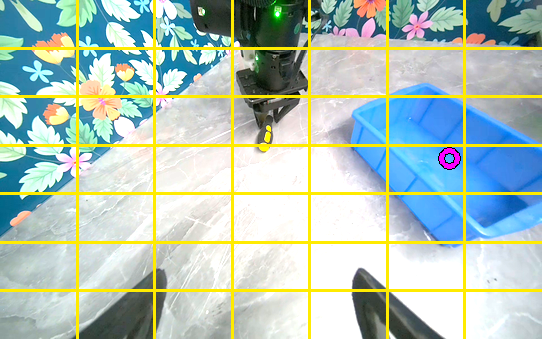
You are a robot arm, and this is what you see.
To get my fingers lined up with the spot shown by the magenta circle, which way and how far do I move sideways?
right: 0.280 m
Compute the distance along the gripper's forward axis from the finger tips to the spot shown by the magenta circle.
0.192 m
